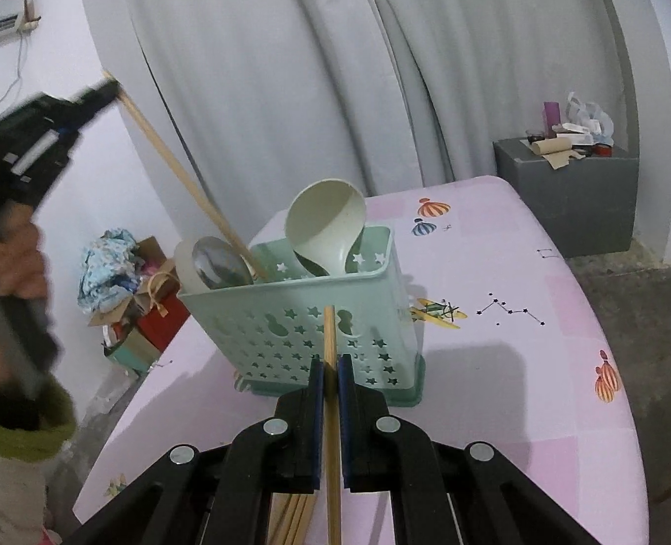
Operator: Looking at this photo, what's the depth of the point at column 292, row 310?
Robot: 20.4 cm
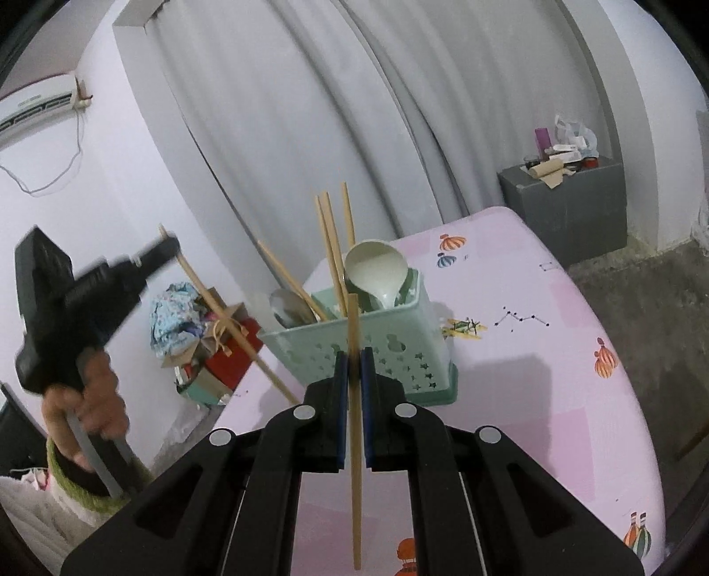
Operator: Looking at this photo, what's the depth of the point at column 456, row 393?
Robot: 27.1 cm
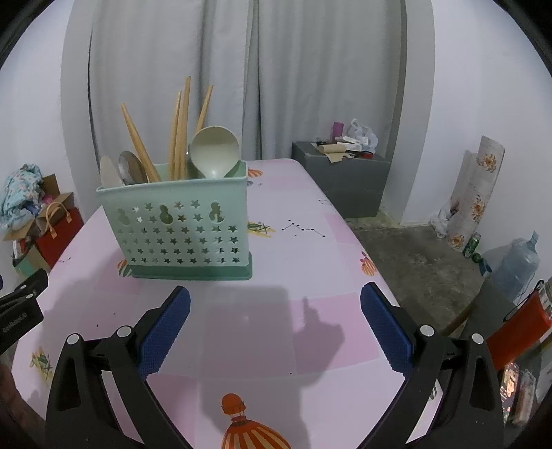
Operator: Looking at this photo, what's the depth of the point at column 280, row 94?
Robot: 101.0 cm
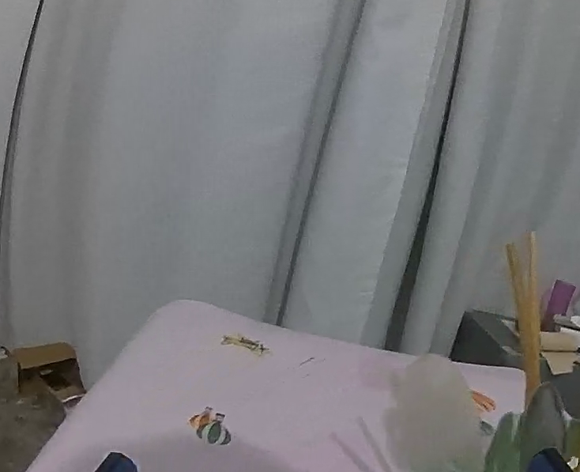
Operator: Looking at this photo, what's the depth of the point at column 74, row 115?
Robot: 112.4 cm
